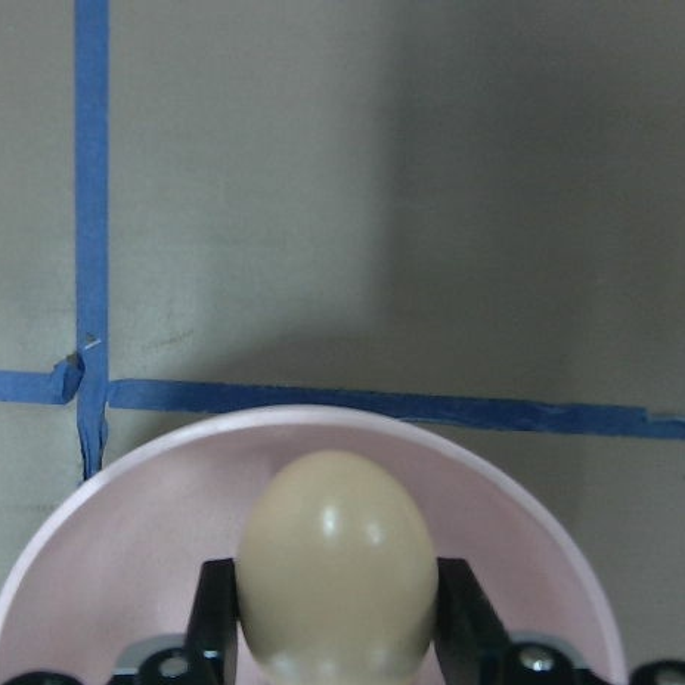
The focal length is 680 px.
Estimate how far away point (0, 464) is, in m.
0.219
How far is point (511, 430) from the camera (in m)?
0.216
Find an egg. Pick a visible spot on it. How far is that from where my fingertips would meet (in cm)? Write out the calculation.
Where the fingertips would meet: pixel (333, 602), depth: about 16.0 cm
Egg: pixel (337, 557), depth: about 13.9 cm
Ahead = object depth - fingertip depth = 13.9 - 16.0 = -2.1 cm
Right of the fingertips: about -0.1 cm
Down from the fingertips: about -1.7 cm
Distance = sqrt(ahead^2 + right^2 + down^2) = sqrt((-2.1)^2 + (-0.1)^2 + (-1.7)^2) = 2.7 cm
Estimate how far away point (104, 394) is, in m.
0.215
